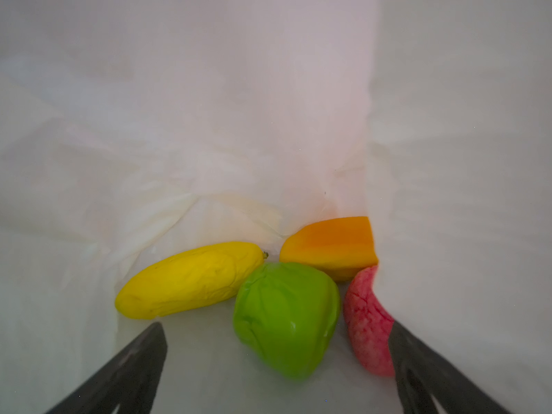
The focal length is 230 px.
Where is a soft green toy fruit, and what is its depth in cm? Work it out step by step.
Location: (288, 296)
Edge pixels: (237, 295), (331, 335)
Size in the image = sqrt((331 - 237)^2 + (335 - 295)^2) = 102 px
Actual size: about 7.2 cm
Depth = focal length * actual size / size in the image = 230 * 7.2 / 102 = 16.2 cm
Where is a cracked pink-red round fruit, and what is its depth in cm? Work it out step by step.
Location: (368, 321)
Edge pixels: (347, 330), (393, 319)
Size in the image = sqrt((393 - 347)^2 + (330 - 319)^2) = 47 px
Actual size: about 3.3 cm
Depth = focal length * actual size / size in the image = 230 * 3.3 / 47 = 16.1 cm
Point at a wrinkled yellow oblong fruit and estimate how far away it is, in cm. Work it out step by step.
Location: (198, 278)
Edge pixels: (115, 298), (263, 261)
Size in the image = sqrt((263 - 115)^2 + (298 - 261)^2) = 153 px
Actual size: about 12.8 cm
Depth = focal length * actual size / size in the image = 230 * 12.8 / 153 = 19.2 cm
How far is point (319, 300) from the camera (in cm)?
16.2
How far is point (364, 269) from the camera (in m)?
0.197
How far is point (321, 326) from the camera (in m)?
0.158
